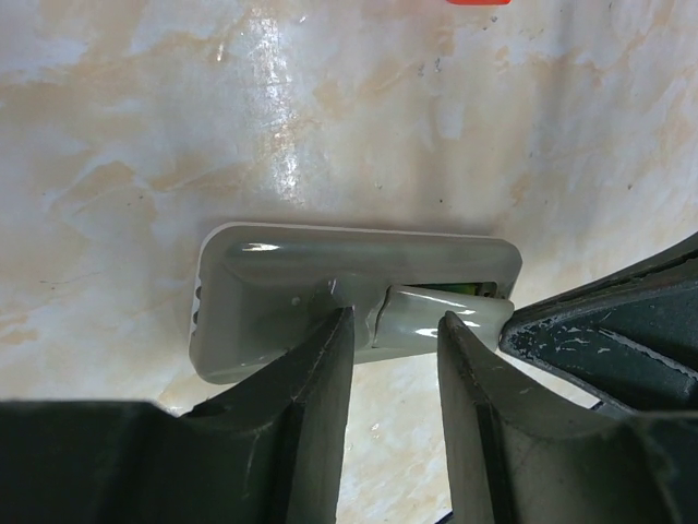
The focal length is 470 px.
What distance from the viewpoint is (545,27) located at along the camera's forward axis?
0.174 metres

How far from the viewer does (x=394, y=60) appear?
148 mm

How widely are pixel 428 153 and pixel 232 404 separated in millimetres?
121

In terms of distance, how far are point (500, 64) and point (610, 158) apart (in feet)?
0.332

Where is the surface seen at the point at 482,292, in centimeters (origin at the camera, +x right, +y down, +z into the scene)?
(5.2, 1.2, 18.0)

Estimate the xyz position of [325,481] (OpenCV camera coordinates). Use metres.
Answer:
(-0.004, 0.043, 0.093)

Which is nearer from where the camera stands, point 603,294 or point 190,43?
point 190,43

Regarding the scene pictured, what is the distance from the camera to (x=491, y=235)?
20.6cm

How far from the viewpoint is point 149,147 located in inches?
4.87

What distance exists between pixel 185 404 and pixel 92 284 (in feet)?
0.172

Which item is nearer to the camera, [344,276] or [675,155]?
[344,276]

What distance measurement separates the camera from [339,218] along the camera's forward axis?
6.35 inches

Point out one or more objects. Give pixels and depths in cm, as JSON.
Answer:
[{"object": "grey remote control", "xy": [281, 284], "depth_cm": 13.9}]

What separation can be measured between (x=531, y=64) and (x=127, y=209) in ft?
0.500

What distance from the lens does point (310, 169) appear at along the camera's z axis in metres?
0.148

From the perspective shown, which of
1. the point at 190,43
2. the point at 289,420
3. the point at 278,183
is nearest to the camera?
the point at 289,420

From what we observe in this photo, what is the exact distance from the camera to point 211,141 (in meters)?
0.130

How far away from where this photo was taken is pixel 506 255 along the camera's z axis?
18.5 centimetres
